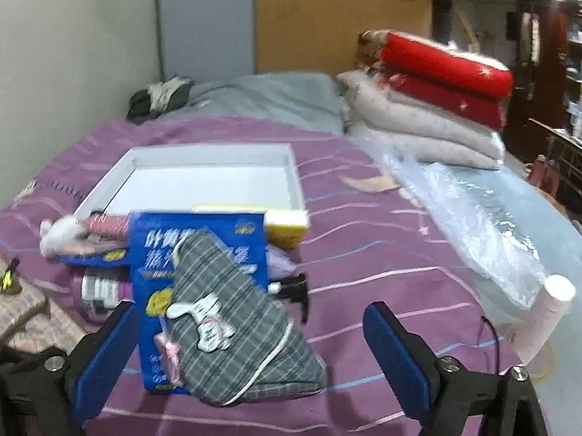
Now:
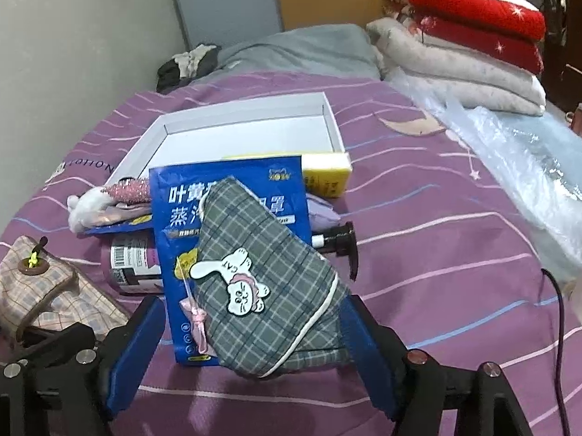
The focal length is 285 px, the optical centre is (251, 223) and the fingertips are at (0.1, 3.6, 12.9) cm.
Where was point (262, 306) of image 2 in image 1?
[227, 344]
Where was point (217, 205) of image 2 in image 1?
[192, 254]
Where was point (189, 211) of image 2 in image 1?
[163, 256]
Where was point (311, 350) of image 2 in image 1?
[268, 383]
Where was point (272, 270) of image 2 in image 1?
[237, 314]
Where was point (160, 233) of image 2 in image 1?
[136, 272]
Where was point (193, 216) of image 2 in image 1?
[167, 260]
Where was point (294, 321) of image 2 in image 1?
[254, 358]
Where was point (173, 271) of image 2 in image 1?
[146, 307]
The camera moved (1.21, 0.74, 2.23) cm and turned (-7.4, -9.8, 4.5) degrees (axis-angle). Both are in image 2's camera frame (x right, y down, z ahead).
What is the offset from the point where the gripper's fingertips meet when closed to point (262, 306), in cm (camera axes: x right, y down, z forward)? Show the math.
Same point in image 1: (227, 344)
Lens distortion: too large to triangulate
Depth by eye ≈ 12.8 cm
Right of the camera ≈ 0.5 cm
Down from the camera ≈ 3.9 cm
From the fingertips = (right, down, depth) − fingertips = (0.5, 3.9, 12.8) − (0.1, 3.6, 12.9) = (0.4, 0.3, -0.1) cm
Would closing now pinch that exact spot? yes
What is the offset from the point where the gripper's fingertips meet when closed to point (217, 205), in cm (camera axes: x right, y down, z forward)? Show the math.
Same point in image 1: (192, 254)
Lens distortion: small
With the camera's turn undone = (192, 254) rotated by (7.4, 9.8, -4.5) degrees = (243, 219)
Disparity in x = 243 − 217 = 26 px
Pixels from centre = 243 − 251 = -8 px
Depth = (focal length × move right − pixels from centre × move ahead) ÷ disparity = (285 × 1.21 − (-8) × 2.23) ÷ 26 = (344.85 − (-17.84)) ÷ 26 = 362.69 ÷ 26 = 13.9 cm
Right of the camera = (x − centre x) × depth ÷ focal length = (217 − 251) × 13.9 ÷ 285 = -1.7 cm
Down from the camera = (y − centre y) × depth ÷ focal length = (205 − 223) × 13.9 ÷ 285 = -0.9 cm
From the fingertips = (right, down, depth) − fingertips = (-1.7, -0.9, 13.9) − (0.1, 3.6, 12.9) = (-1.8, -4.5, 1.0) cm
Would closing now pinch that exact spot? no
